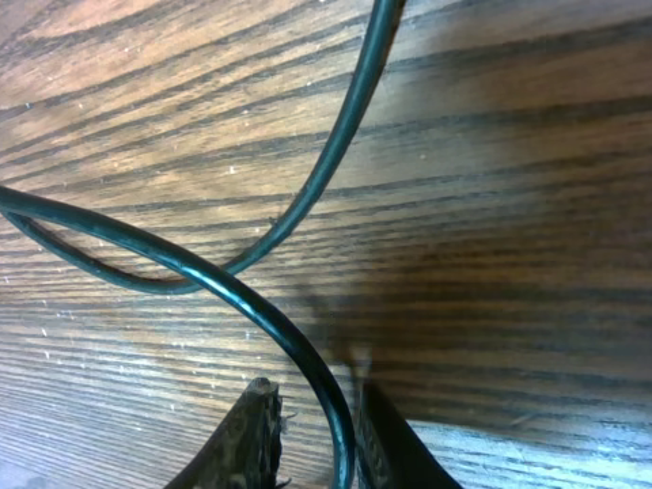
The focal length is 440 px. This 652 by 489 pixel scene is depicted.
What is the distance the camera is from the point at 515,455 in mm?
88

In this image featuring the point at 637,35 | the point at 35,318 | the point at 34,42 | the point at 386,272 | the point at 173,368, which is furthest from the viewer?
the point at 35,318

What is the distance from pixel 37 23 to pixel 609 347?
0.460ft

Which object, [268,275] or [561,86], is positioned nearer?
[561,86]

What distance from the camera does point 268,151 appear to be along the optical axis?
89mm

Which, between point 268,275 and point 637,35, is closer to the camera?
point 637,35

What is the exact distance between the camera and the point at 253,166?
0.301ft

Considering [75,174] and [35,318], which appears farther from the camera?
[35,318]

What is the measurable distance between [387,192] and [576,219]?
0.031 m

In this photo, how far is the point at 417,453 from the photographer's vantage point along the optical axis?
64 millimetres

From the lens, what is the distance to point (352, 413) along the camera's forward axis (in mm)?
103

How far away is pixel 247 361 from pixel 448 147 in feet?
0.241

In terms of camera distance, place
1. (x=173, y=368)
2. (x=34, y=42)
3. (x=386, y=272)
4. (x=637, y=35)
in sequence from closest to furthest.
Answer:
(x=637, y=35) < (x=386, y=272) < (x=34, y=42) < (x=173, y=368)

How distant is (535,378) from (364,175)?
0.048 metres

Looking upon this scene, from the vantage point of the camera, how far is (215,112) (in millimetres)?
91

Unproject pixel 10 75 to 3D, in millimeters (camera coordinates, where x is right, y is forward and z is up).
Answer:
(-84, 116, 45)

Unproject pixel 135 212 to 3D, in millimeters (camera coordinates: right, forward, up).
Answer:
(-49, 113, 8)

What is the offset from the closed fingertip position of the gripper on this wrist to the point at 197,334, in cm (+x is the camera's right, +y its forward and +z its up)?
(-3.4, 2.4, 1.0)

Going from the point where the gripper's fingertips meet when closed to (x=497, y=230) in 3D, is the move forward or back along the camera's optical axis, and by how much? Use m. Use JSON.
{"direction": "back", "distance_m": 0.021}

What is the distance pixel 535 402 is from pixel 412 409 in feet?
0.083

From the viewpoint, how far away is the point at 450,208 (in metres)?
0.076

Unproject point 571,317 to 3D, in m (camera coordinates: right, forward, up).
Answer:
(0.041, 0.073, -0.012)

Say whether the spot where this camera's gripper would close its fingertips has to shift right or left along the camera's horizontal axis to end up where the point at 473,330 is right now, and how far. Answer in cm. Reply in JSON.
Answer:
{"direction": "right", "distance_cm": 2.8}

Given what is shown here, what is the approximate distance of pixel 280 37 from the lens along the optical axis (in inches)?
3.12

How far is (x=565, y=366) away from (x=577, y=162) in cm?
3.6

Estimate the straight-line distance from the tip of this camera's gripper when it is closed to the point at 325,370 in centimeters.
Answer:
0.7

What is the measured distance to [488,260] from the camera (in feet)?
0.251
